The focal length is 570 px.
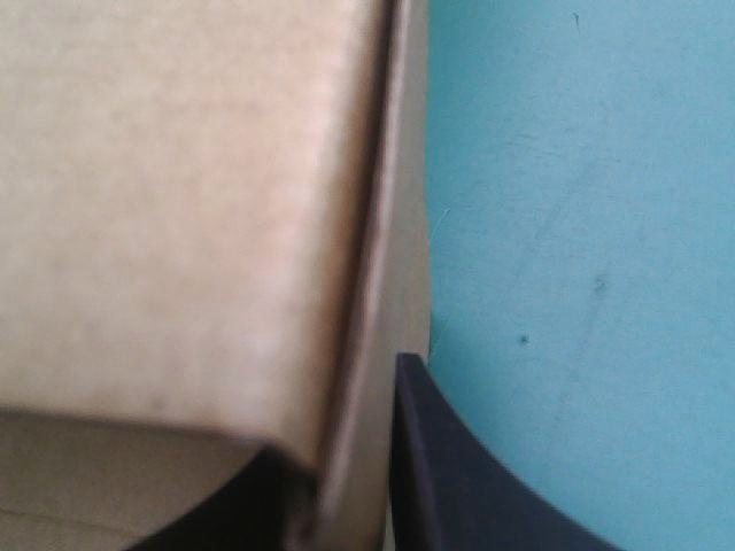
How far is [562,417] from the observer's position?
203 millimetres

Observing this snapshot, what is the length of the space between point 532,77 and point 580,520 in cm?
18.1

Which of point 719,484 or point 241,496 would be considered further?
point 719,484

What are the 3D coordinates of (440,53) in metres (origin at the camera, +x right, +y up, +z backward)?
(0.036, 0.094, -0.275)

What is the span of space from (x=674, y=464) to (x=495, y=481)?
0.486 ft

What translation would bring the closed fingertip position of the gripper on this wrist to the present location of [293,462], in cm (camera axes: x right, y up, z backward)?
(-1.1, 0.3, 4.3)

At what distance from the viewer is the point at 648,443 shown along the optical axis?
0.193 metres

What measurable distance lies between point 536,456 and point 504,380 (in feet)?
0.091

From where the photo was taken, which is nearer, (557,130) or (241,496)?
(241,496)

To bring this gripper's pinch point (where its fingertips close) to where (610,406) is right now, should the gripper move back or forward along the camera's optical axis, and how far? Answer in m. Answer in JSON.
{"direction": "forward", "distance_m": 0.078}

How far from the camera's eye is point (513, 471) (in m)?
0.199

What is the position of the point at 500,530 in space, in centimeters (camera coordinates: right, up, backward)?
(1.5, -3.1, -6.3)

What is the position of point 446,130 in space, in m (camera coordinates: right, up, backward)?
(0.036, 0.054, -0.258)

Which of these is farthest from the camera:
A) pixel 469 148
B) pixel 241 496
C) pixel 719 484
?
pixel 469 148

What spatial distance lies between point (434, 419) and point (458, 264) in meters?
0.145

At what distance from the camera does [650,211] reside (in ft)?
0.730

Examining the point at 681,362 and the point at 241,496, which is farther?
the point at 681,362

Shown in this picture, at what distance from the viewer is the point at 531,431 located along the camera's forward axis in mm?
203

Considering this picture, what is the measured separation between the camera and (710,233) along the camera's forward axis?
8.42 inches

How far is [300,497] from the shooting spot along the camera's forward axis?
0.228 ft

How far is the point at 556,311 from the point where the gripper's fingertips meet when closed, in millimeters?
118

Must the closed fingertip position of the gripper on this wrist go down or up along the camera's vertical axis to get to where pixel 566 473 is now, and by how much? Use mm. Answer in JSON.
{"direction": "down", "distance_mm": 45}

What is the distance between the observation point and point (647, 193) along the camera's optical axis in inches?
8.88

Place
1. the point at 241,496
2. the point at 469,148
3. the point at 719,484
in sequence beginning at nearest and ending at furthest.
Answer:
the point at 241,496, the point at 719,484, the point at 469,148

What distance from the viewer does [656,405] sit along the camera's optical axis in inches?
7.76

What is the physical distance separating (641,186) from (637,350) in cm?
6.6

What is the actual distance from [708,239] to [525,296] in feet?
0.228
